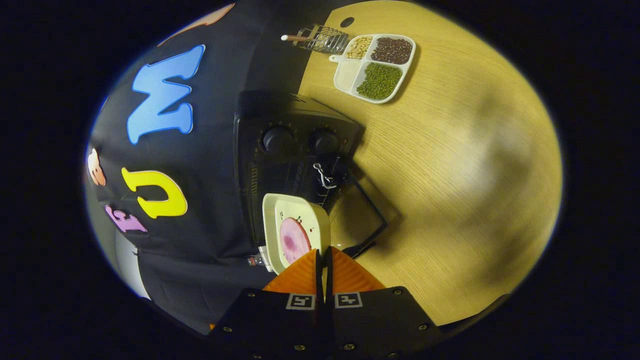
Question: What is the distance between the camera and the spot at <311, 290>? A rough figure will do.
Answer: 75 mm

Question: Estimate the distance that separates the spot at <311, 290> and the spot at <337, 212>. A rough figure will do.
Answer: 275 mm

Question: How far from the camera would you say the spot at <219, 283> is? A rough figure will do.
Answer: 685 mm

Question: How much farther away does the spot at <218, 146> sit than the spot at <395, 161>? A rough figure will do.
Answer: 243 mm

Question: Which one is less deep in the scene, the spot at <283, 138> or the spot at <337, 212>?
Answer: the spot at <283, 138>

